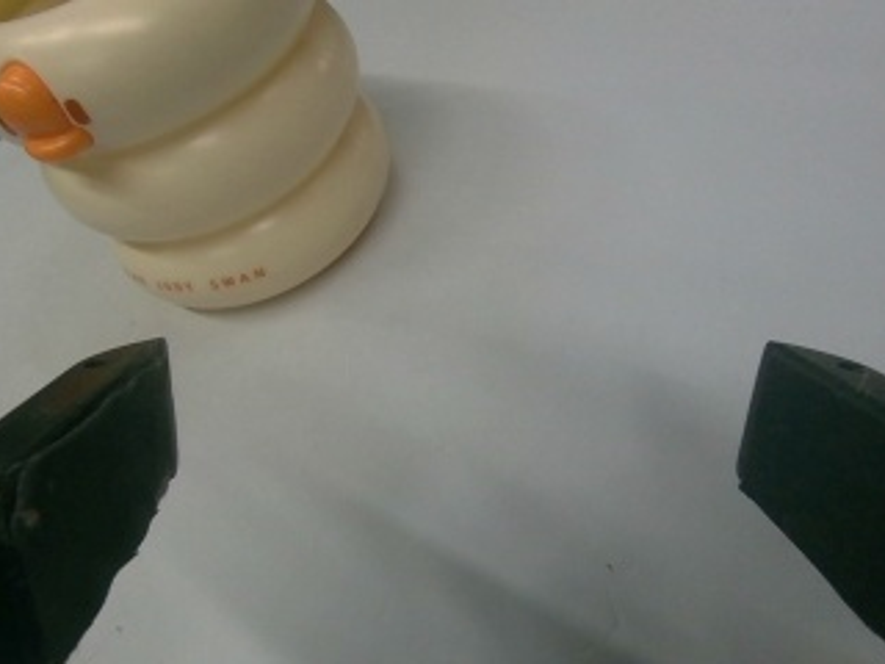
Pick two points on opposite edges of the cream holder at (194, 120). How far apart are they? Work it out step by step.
True size ≈ 10.2 cm
Edges: (34, 154), (388, 154)
Apparent size = 388 - 34 = 354 px
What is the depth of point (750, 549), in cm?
12.1
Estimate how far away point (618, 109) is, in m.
0.206
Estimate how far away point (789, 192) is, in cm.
16.7
